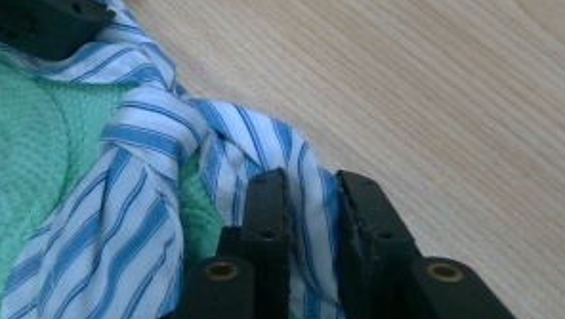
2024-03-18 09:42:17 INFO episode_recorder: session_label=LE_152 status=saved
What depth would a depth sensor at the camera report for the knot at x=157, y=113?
91 mm
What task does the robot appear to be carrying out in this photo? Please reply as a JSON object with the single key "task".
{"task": "handling a knotted piece of striped fabric with a gripper"}
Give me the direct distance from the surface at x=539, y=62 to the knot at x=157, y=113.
111 mm
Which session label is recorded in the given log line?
LE_152
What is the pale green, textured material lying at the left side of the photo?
Green textured fabric
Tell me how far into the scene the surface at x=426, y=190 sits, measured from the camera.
114 mm
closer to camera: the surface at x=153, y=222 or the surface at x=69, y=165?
the surface at x=153, y=222
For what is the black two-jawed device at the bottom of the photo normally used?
Gripping and holding objects
